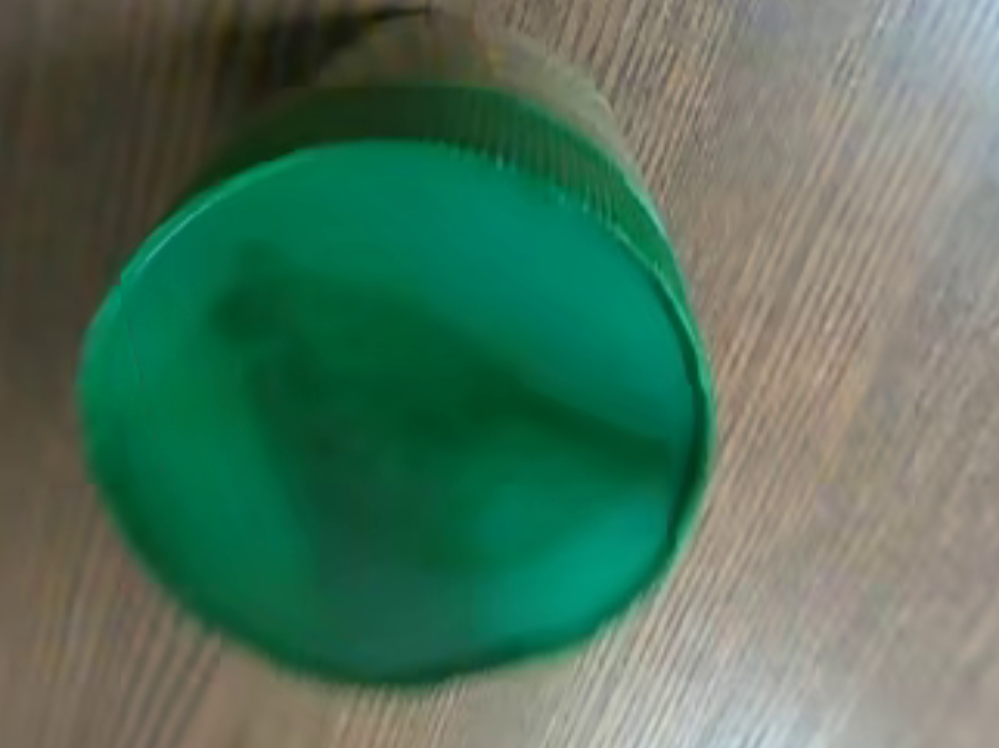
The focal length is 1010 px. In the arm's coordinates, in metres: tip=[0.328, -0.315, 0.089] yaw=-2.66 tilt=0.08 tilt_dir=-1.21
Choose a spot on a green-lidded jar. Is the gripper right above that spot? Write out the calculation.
Green-lidded jar: at (398, 377)
Spot straight below the gripper: (507, 526)
Gap right in the image ≈ -0.011 m
Gap up in the image ≈ 0.018 m
Image right, in the arm's axes = (cos(yaw), sin(yaw)) = (cos(-2.66), sin(-2.66)) = (-0.886, -0.463)
Image up, in the arm's axes = (-sin(yaw), cos(yaw)) = (0.463, -0.886)
Move = gap right × image right + gap up × image up = -0.011 × (-0.886, -0.463) + 0.018 × (0.463, -0.886) = (0.018, -0.011) m
New position = tip + move = (0.328, -0.315) + (0.018, -0.011) = (0.346, -0.326) m
Distance to move = √(0.018² + (-0.011)²) = 0.021 m
Lined up (within 0.02 m)? 0.021 ≥ 0.02, so no
